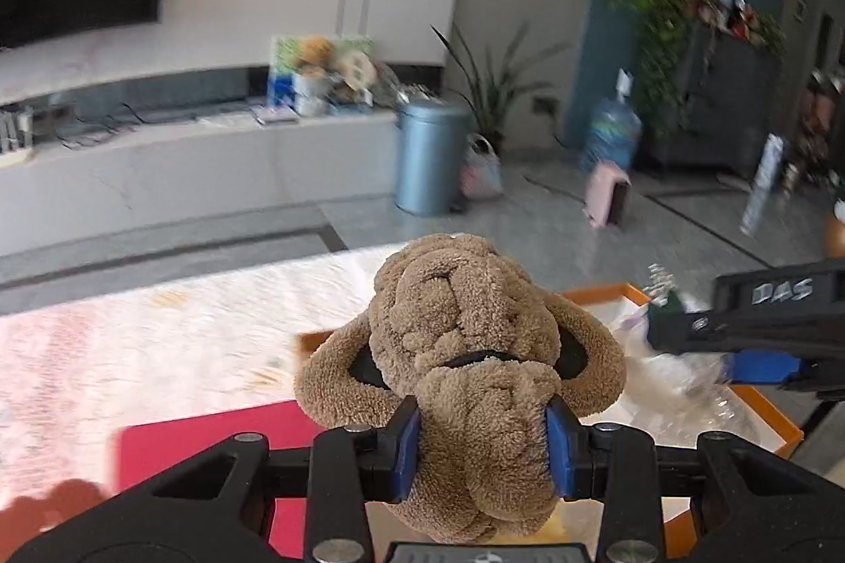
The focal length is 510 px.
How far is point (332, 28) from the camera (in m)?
1.654
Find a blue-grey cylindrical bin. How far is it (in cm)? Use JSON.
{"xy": [428, 155], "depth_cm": 168.4}
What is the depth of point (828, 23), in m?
3.341
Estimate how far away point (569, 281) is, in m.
1.563
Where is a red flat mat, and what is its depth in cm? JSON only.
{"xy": [186, 436], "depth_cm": 21.2}
